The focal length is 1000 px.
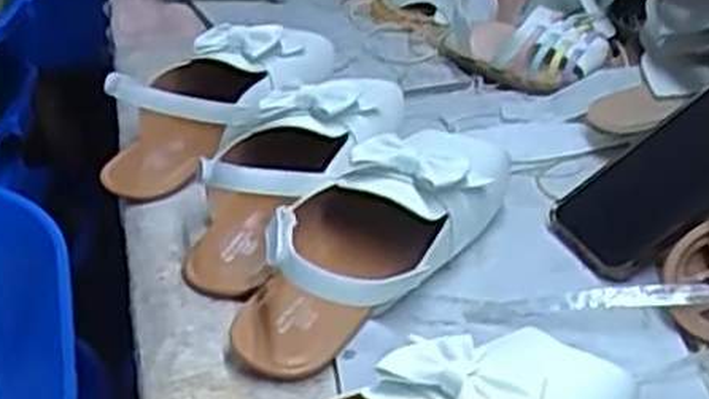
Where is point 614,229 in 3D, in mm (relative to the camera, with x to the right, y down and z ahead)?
(146, 17, 563)

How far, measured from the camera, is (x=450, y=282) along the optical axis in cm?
56.3

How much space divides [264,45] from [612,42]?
255 mm

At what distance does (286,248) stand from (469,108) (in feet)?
0.950

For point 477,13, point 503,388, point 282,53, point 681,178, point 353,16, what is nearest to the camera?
point 503,388

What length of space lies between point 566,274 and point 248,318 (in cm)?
17.9

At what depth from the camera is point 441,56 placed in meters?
0.802

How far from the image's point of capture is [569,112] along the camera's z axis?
708 millimetres

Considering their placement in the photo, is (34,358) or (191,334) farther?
(34,358)

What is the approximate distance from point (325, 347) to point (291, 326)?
0.89 inches

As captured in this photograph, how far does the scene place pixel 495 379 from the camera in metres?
0.405

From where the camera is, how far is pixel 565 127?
0.697 meters

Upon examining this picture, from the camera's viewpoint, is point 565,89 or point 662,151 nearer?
point 662,151

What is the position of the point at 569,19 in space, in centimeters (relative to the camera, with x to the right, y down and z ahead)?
(15.9, -13.2, 74.3)

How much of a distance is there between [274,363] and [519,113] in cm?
30.2

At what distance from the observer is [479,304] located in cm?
54.0

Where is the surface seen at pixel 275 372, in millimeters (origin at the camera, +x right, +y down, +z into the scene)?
(-40, 87, 500)

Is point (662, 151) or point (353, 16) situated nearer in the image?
point (662, 151)

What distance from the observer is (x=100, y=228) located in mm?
1286

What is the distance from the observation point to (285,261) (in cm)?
48.1

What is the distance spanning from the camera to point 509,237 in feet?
1.966

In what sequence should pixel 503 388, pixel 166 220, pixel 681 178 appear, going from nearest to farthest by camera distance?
pixel 503 388 < pixel 681 178 < pixel 166 220

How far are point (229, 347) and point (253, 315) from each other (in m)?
0.026
